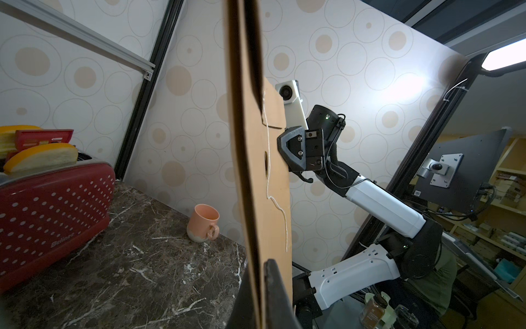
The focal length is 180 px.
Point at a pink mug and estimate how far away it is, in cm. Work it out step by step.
Location: (203, 224)
Endpoints: (188, 222), (217, 223)
Size in pixels = √((217 − 188)² + (223 − 222)²) = 29 px
Actual size ≈ 9.6 cm
Depth = focal length × actual size / size in pixels = 180 × 9.6 / 29 = 59.6 cm
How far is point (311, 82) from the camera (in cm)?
68.9
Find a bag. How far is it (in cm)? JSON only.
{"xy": [250, 171], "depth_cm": 8.2}
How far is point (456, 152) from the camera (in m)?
0.635
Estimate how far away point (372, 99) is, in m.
0.678
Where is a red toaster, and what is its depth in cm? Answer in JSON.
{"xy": [51, 216], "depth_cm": 32.9}
